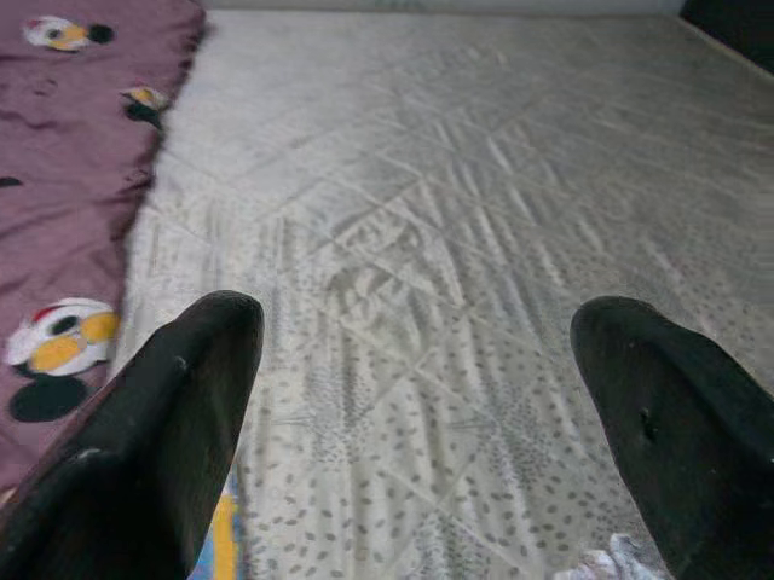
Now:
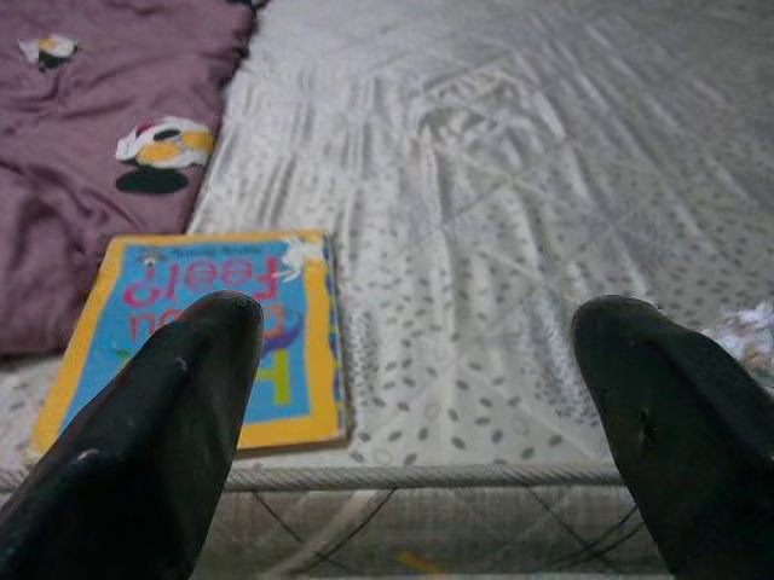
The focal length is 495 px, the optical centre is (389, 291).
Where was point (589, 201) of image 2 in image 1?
[481, 393]
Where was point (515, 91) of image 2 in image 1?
[420, 237]
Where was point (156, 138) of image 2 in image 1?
[52, 331]
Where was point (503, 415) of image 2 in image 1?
out of view
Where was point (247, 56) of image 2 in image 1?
[152, 184]
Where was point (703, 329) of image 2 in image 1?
[569, 554]
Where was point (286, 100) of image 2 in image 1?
[192, 254]
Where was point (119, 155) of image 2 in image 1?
[10, 359]
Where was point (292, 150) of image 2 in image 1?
hidden
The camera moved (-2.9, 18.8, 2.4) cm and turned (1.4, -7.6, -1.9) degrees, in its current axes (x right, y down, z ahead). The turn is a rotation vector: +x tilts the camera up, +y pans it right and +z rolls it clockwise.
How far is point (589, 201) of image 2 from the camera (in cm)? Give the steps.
In image 1: (481, 393)
Lens distortion: small
Corrected for the turn = (481, 393) rotated by (-1.4, 7.6, 1.9) degrees = (548, 414)
Parallax in y = 414 - 201 = 213 px
Pixels from centre = 414 - 291 = 123 px
Depth = (focal length * move down - pixels from centre * move ahead) / parallax = (495 * 18.8 - 123 * 2.4) / 213 = (9306 - 295.2) / 213 = 9010.8 / 213 = 42.3 cm
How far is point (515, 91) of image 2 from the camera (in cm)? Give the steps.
In image 1: (420, 237)
Lens distortion: small
Corrected for the turn = (420, 237) rotated by (-1.4, 7.6, 1.9) degrees = (488, 251)
Parallax in y = 251 - 91 = 160 px
Pixels from centre = 251 - 291 = -40 px
Depth = (focal length * move down - pixels from centre * move ahead) / parallax = (495 * 18.8 - (-40) * 2.4) / 160 = (9306 - (-96)) / 160 = 9402 / 160 = 58.8 cm
